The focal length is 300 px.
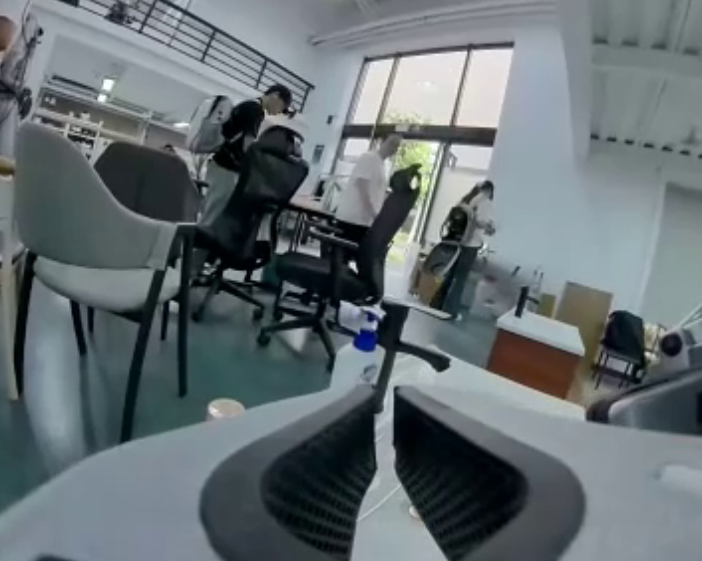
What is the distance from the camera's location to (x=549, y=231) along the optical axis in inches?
136.03

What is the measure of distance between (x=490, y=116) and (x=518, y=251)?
243.4cm

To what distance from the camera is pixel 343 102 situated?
20.110 ft

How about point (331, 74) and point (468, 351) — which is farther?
point (331, 74)

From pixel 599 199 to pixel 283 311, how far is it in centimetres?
398.2

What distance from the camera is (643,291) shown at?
2742mm

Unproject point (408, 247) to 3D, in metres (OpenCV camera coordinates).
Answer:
(1.032, -0.584, 5.292)

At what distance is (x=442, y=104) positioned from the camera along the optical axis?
4.82 m

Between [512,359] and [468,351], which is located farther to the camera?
[468,351]

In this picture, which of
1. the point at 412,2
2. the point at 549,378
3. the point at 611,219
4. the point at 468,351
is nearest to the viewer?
the point at 549,378

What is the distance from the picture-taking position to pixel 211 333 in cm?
153.3

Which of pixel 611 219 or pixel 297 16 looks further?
pixel 297 16

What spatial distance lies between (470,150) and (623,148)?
2.44 m

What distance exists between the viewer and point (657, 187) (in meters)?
2.53

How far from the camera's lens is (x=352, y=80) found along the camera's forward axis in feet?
19.56

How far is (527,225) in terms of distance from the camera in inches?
142.79

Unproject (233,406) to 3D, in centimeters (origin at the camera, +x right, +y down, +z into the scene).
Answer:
(-10.0, 10.8, 24.5)

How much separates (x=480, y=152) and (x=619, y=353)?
365.5 cm

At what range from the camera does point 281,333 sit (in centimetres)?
175.8

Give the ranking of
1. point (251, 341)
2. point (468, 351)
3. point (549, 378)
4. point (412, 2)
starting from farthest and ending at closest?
point (412, 2), point (468, 351), point (251, 341), point (549, 378)

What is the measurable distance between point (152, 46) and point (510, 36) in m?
6.12

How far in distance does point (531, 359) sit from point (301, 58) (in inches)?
297.09

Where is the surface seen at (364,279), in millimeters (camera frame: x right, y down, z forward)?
(73, -4, 1611)
